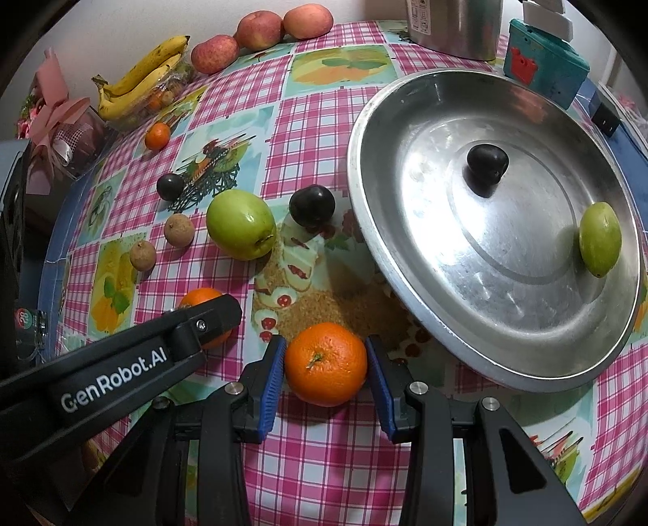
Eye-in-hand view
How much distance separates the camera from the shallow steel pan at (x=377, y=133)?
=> Around 0.131m.
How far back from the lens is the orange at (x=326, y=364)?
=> The orange at (x=326, y=364) sits about 0.100m away.
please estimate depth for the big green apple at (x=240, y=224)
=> Maybe 0.125m.
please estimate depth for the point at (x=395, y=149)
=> Estimated at 0.143m.
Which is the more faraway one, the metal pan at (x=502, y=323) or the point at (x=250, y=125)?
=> The point at (x=250, y=125) is deeper.
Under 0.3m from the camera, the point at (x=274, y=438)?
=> Yes
